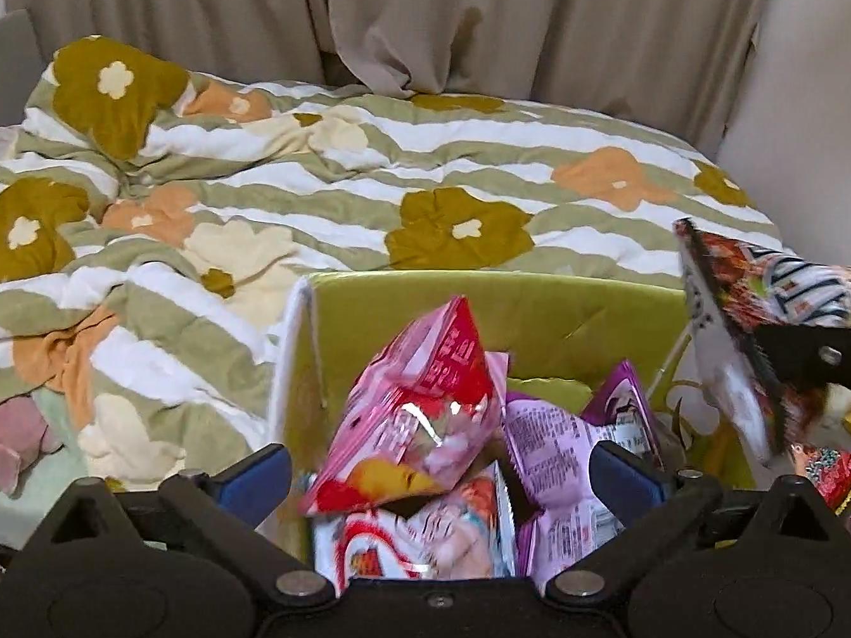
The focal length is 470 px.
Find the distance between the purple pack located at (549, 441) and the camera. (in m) Depth: 0.241 m.
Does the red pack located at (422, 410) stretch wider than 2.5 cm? yes
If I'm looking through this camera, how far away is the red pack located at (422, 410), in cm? It's roughly 19.7 cm from the lens.
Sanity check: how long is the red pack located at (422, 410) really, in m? Somewhere around 0.092 m.
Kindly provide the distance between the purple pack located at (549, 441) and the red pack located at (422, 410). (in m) approx 0.082 m
